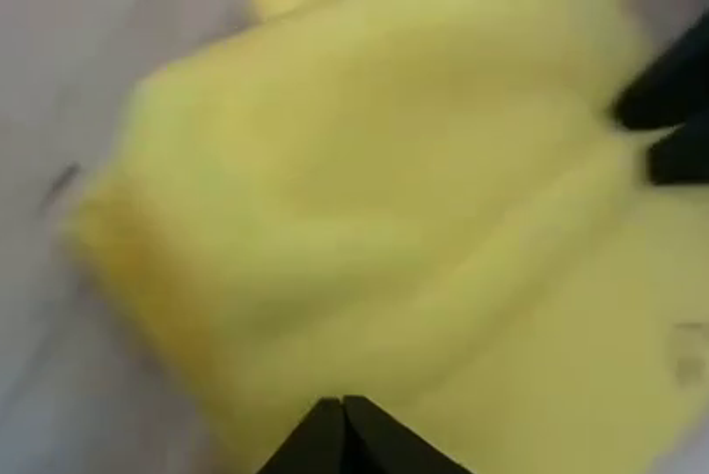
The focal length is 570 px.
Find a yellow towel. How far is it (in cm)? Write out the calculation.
Position in the image: (375, 226)
Opposite edges: (233, 39), (653, 459)
Size in pixels = sqrt((653 - 233)**2 + (459 - 39)**2) = 594 px
Real size ~ 14.4 cm
Distance from the camera = focal length * real size / size in pixels = 570 * 14.4 / 594 = 13.8 cm
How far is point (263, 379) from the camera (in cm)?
12.0
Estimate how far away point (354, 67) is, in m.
0.138
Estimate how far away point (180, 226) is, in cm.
12.0
